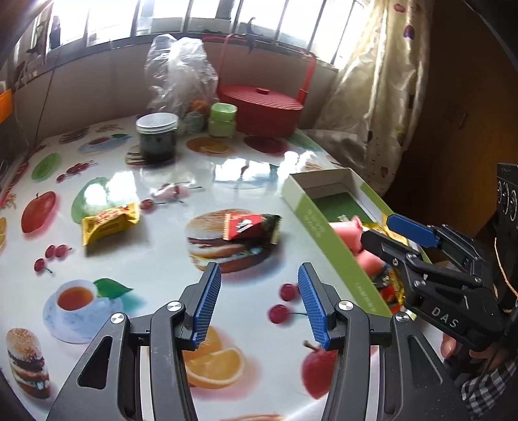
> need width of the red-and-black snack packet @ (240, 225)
around 2.8 cm
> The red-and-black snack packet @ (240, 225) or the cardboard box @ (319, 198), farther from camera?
the cardboard box
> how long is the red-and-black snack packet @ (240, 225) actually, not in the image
around 6.3 cm
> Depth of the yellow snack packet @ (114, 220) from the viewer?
around 17.4 cm
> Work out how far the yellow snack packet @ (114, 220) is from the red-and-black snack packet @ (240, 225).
around 14.3 cm
